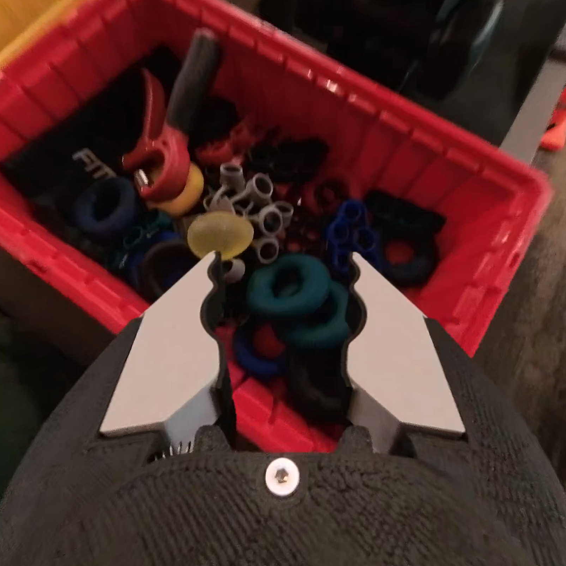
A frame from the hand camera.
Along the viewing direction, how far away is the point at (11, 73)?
23.3 centimeters
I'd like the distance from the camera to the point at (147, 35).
29.4 centimeters
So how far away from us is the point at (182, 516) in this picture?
4.6 centimeters
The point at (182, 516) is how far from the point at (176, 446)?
2.2 centimeters
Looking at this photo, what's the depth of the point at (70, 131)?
28.4 centimeters
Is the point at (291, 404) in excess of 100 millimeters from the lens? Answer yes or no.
yes
